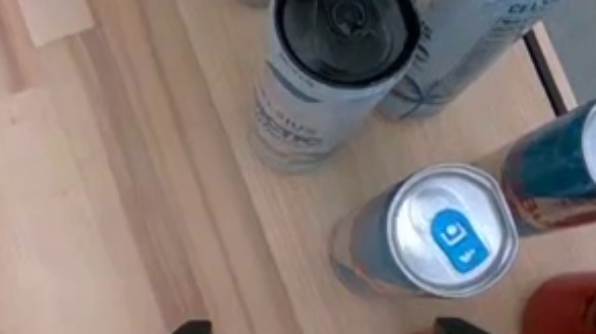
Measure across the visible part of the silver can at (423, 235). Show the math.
Real span ~ 5.0 cm
Opposite edges: (423, 169), (423, 296)
Span in pixels = 296 - 169 = 127 px
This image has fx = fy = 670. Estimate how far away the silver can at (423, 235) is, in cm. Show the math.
Distance from the camera = focal length * real span / span in pixels = 670 * 5.0 / 127 = 26.4 cm
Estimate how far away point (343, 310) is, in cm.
38.5
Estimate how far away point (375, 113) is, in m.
0.401
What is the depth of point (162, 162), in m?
0.430
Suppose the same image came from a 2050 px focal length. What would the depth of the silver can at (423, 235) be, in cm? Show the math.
Distance from the camera = focal length * real span / span in pixels = 2050 * 5.0 / 127 = 80.7 cm
